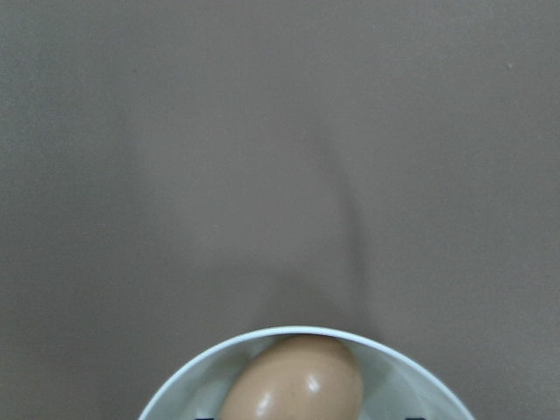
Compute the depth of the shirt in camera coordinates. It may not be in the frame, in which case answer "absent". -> absent
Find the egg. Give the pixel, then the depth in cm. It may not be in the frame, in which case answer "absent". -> (298, 381), 13.8 cm
